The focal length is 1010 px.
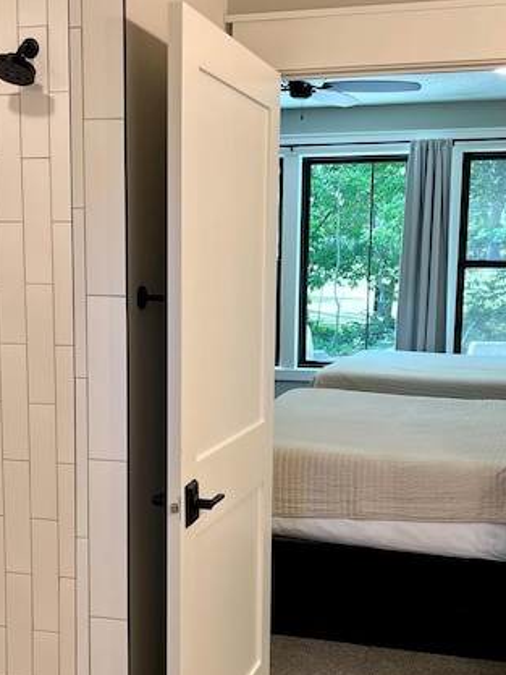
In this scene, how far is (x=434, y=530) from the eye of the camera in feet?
12.6

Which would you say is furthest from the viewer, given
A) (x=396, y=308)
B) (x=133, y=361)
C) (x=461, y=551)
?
(x=396, y=308)

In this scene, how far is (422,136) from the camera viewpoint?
786 cm

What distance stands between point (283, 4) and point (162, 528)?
1.55 metres

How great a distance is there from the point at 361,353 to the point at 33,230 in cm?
439

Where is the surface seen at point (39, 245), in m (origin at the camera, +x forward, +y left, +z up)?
(3.27, 0.69, 0.29)

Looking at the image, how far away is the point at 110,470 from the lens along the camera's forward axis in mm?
2419

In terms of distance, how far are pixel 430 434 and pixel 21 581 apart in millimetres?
1965

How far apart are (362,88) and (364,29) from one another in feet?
10.8

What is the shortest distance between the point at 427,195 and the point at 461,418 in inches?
127

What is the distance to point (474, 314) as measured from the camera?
7948 millimetres

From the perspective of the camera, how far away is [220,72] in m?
2.44

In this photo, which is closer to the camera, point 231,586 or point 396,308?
point 231,586

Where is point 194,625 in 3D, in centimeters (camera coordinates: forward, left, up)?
(238, 14, -69)

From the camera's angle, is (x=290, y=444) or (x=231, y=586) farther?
(x=290, y=444)

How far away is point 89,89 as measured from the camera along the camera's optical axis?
7.69 ft

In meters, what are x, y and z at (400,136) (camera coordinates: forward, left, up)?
(7.93, -1.11, 1.50)

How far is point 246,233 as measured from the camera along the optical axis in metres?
2.76

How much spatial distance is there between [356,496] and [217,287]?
1692 mm

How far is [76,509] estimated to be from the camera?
8.03 ft

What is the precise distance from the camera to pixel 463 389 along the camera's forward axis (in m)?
6.22

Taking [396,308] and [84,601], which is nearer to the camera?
[84,601]

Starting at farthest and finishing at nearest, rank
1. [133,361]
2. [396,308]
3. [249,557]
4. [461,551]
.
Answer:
[396,308], [461,551], [249,557], [133,361]
